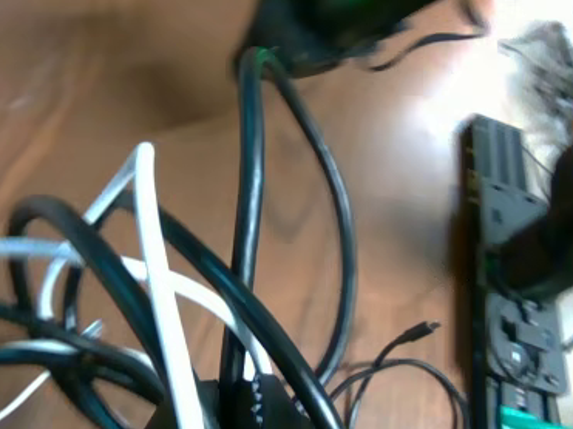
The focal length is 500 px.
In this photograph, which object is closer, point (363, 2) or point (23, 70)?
point (363, 2)

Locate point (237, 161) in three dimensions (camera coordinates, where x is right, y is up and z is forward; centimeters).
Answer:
(-4.7, 4.9, 46.2)

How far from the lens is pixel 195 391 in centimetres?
7.6

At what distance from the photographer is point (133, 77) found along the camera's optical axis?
0.48 meters

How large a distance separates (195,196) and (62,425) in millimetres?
205

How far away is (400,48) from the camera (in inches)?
25.20

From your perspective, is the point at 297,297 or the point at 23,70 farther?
the point at 23,70

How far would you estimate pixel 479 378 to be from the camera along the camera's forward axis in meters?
0.41

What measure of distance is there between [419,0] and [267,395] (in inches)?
10.74

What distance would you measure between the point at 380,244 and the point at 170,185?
0.639ft

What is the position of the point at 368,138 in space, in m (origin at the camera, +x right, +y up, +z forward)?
(0.083, 0.079, 0.535)

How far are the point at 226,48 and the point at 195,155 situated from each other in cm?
15.5

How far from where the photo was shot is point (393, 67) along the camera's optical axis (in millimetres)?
615

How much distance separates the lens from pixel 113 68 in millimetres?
475

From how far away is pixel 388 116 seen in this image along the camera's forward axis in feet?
1.85

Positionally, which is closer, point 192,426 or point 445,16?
point 192,426

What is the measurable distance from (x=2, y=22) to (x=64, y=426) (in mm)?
384

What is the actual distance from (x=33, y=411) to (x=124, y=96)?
287mm

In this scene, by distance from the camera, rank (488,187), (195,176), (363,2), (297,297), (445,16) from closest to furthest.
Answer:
(363,2) → (297,297) → (195,176) → (488,187) → (445,16)

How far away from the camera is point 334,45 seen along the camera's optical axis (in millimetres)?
327

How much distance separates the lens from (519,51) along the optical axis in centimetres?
244.8

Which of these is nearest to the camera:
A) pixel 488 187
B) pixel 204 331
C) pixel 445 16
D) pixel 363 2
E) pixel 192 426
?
pixel 192 426

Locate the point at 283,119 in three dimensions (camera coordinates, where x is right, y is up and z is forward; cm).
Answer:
(-0.5, 9.5, 51.0)
